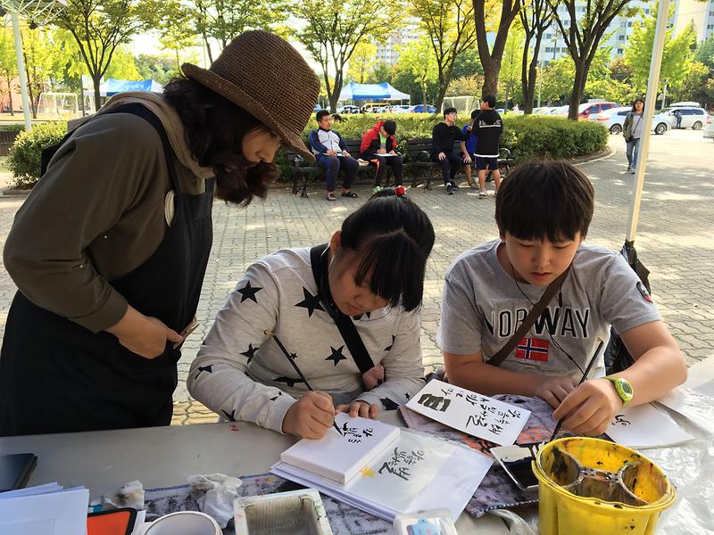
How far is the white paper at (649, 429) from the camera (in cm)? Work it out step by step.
Endpoints: (605, 433), (680, 426)
Real size ≈ 17.8 cm
Size in pixels = √((680 − 605)² + (433 − 426)²) = 75 px
Focal length ≈ 570 px
Distance = focal length × real size ÷ size in pixels = 570 × 17.8 ÷ 75 = 135.3 cm
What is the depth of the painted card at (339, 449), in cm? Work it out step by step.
Endpoints: (280, 460), (399, 429)
Real size ≈ 25.5 cm
Size in pixels = √((399 − 280)² + (460 − 429)²) = 123 px
Distance = focal length × real size ÷ size in pixels = 570 × 25.5 ÷ 123 = 118.2 cm
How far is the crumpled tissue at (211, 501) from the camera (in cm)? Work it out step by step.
Endpoints: (221, 473), (221, 529)
Real size ≈ 10.0 cm
Size in pixels = 529 − 473 = 56 px
Distance = focal length × real size ÷ size in pixels = 570 × 10.0 ÷ 56 = 101.8 cm
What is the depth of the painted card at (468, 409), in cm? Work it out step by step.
Endpoints: (416, 393), (522, 430)
Real size ≈ 27.2 cm
Size in pixels = √((522 − 416)² + (430 − 393)²) = 112 px
Distance = focal length × real size ÷ size in pixels = 570 × 27.2 ÷ 112 = 138.4 cm
